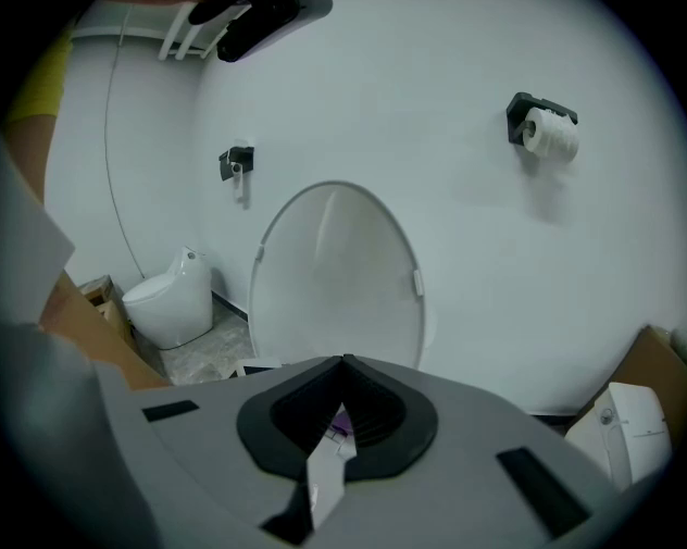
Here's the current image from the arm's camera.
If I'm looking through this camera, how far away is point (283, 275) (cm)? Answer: Roughly 29.5 centimetres.
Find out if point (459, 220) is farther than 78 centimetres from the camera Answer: Nope.
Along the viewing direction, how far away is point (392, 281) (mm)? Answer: Roughly 196 millimetres.
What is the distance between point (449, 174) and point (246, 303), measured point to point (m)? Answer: Roughly 1.267 metres.
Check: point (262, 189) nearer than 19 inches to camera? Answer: Nope.
